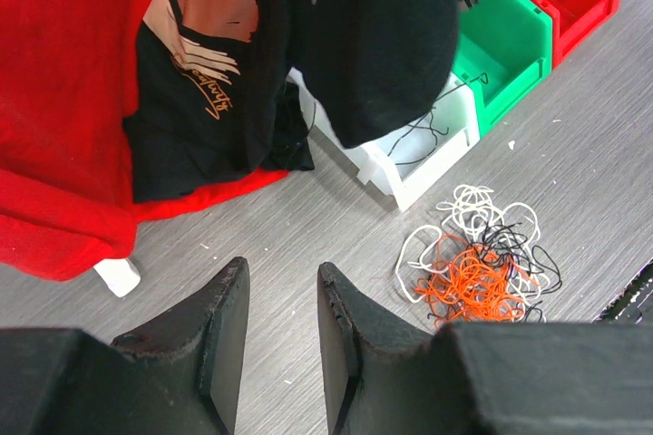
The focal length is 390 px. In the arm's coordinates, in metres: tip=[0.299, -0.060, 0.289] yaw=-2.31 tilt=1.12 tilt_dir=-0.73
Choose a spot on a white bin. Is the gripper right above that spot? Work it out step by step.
White bin: pixel (404, 180)
Where the gripper would land: (290, 300)
Gap right in the image ≈ 0.117 m
Gap up in the image ≈ 0.119 m
Image right, in the arm's axes = (cos(yaw), sin(yaw)) = (cos(-2.31), sin(-2.31)) = (-0.674, -0.739)
Image up, in the arm's axes = (-sin(yaw), cos(yaw)) = (0.739, -0.674)
Move = gap right × image right + gap up × image up = 0.117 × (-0.674, -0.739) + 0.119 × (0.739, -0.674) = (0.009, -0.167) m
Target = tip + move = (0.299, -0.060) + (0.009, -0.167) = (0.308, -0.227) m
Length of the move = √(0.009² + (-0.167)²) = 0.167 m
Lined up (within 0.02 m)? 0.167 ≥ 0.02, so no
